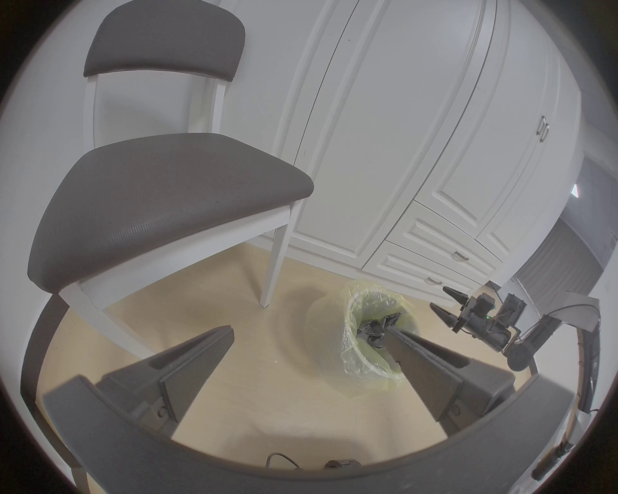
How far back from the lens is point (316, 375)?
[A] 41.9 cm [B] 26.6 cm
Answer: A
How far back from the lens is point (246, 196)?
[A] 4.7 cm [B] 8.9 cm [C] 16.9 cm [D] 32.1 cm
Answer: C
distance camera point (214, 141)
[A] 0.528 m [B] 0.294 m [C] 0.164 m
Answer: B
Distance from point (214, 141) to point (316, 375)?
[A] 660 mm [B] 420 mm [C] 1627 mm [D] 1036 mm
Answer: A
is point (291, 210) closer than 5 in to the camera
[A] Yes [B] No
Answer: B
